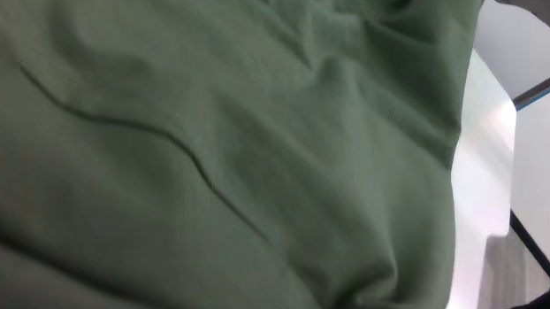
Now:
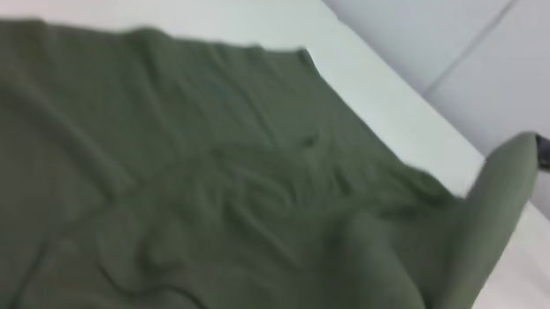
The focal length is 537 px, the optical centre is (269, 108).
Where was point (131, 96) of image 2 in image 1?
out of view
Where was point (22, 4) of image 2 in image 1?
out of view
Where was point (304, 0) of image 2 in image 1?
out of view
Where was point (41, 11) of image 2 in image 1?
out of view
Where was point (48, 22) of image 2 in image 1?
out of view
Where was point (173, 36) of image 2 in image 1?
out of view
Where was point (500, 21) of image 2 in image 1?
out of view
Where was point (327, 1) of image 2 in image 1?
out of view
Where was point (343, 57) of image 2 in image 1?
out of view
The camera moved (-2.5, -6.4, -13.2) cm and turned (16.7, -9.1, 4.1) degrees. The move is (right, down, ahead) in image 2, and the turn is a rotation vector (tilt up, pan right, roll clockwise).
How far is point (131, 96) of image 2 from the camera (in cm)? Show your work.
Match in image 1: out of view, so can't triangulate
Estimated depth ≈ 41.0 cm
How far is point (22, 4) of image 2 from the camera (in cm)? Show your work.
Match in image 1: out of view, so can't triangulate
Estimated depth ≈ 41.9 cm
